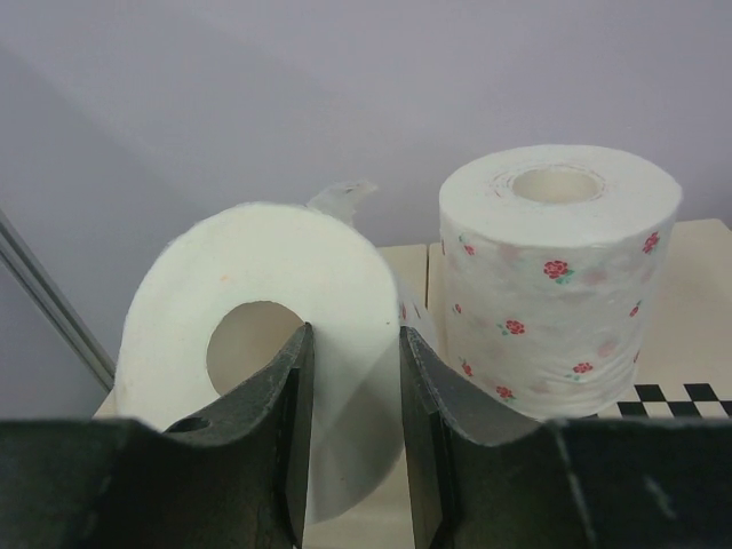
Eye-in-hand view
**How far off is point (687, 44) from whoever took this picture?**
Close to 0.320 metres.

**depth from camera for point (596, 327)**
Estimated at 0.203 metres.

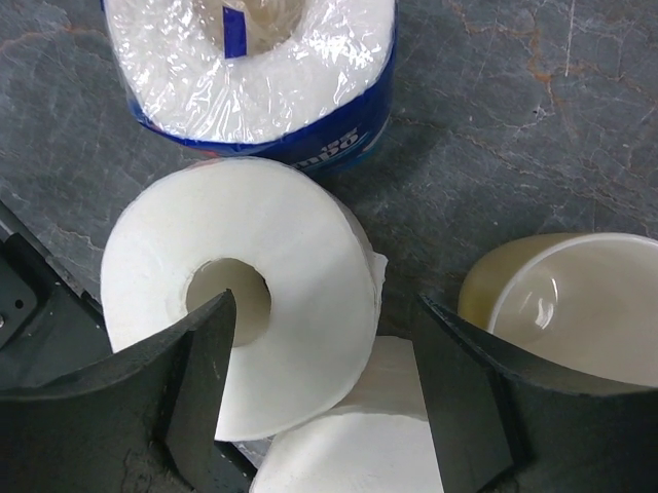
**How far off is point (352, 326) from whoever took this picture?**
Close to 0.148 metres.

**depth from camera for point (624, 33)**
Estimated at 0.222 metres.

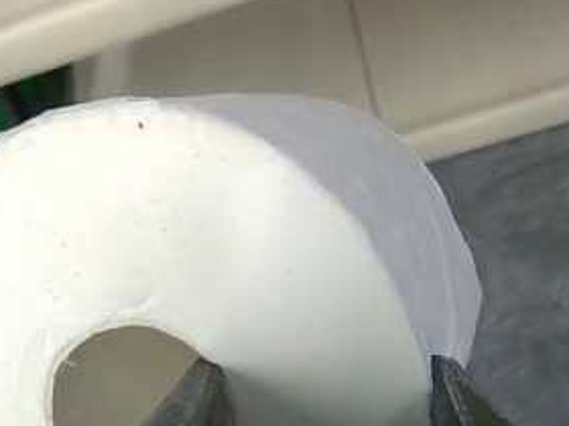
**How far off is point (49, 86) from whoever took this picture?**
Close to 0.686 metres.

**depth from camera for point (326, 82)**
Estimated at 0.574 metres.

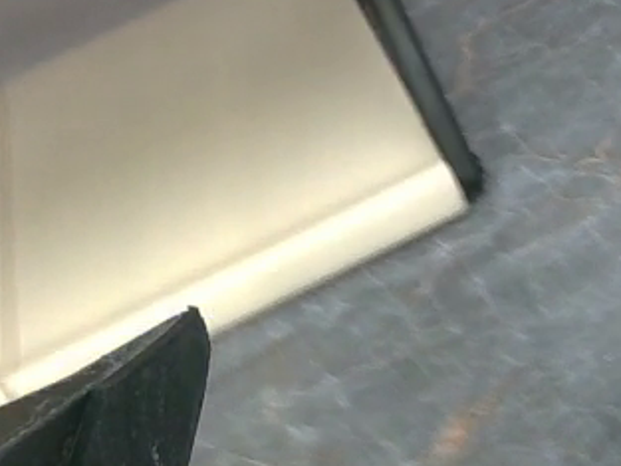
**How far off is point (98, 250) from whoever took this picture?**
Close to 0.417 metres.

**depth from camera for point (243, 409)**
Estimated at 0.358 metres.

